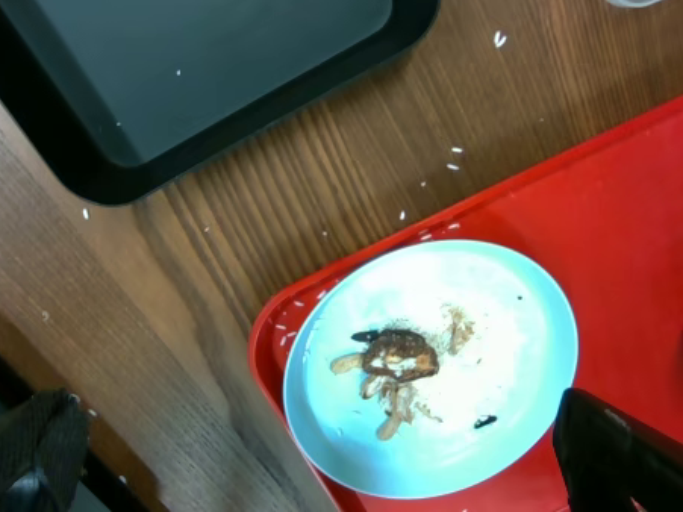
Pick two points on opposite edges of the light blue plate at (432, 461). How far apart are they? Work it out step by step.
Real size ≈ 18.1 cm
Edges: (286, 369), (574, 369)
Apparent size = 574 - 286 = 288 px
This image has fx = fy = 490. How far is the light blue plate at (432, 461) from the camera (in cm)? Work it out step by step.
Depth = focal length * real size / apparent size = 490 * 18.1 / 288 = 30.8 cm
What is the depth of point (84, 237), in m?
0.267
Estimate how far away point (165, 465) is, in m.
0.326
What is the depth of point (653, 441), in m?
0.070
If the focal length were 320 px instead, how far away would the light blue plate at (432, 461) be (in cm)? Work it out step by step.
Depth = focal length * real size / apparent size = 320 * 18.1 / 288 = 20.1 cm
